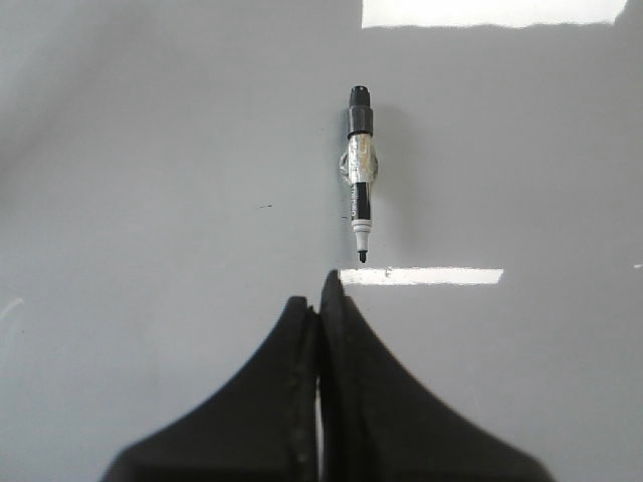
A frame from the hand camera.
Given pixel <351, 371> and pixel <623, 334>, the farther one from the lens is pixel <623, 334>.
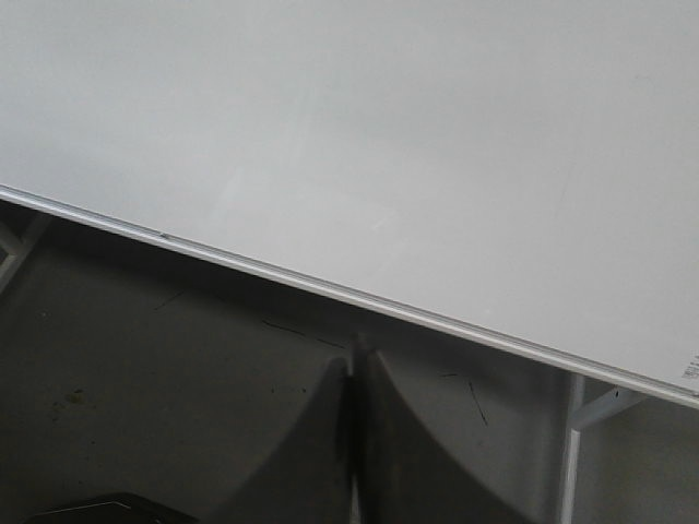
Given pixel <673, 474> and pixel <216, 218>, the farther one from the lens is pixel <673, 474>.
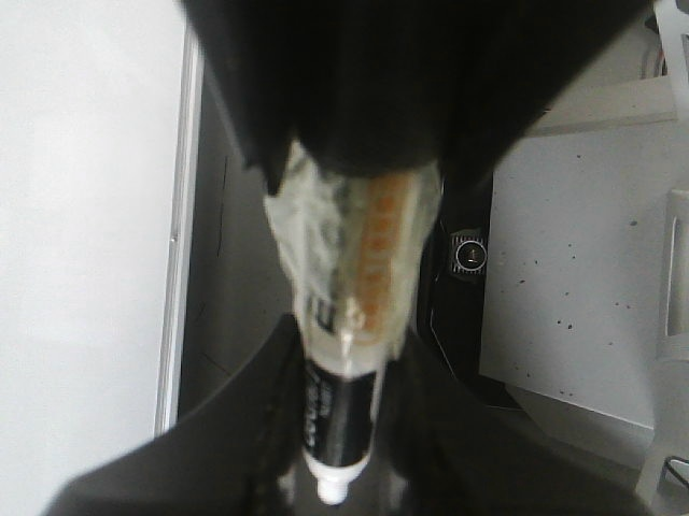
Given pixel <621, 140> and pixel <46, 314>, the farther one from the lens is pixel <621, 140>.
